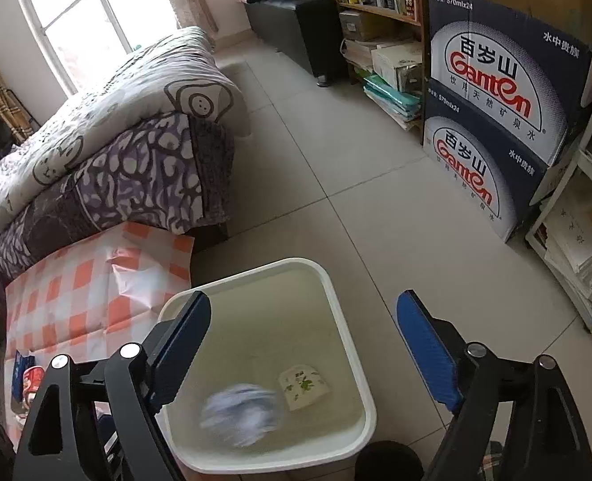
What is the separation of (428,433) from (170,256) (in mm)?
579

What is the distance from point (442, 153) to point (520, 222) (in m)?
0.275

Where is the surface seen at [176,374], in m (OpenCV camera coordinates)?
(-0.040, 0.045, 0.077)

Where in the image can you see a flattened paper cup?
(303,386)

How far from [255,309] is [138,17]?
257.7cm

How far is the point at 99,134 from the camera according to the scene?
1.421ft

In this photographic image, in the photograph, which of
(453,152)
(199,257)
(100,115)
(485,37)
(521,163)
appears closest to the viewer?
(485,37)

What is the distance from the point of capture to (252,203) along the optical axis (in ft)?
2.462

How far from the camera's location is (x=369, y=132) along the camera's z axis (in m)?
0.804

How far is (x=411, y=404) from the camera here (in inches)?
15.80

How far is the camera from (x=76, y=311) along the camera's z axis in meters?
0.353

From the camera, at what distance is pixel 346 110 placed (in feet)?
2.947

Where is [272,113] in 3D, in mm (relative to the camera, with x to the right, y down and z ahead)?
(-98, -501, 1003)

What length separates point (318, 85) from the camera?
1.045 m

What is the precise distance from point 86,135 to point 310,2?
844mm

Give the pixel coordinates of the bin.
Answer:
[313,341]

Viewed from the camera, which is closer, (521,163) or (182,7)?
(521,163)

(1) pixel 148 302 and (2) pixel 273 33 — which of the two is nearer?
(1) pixel 148 302

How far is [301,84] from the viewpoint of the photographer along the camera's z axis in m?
1.091
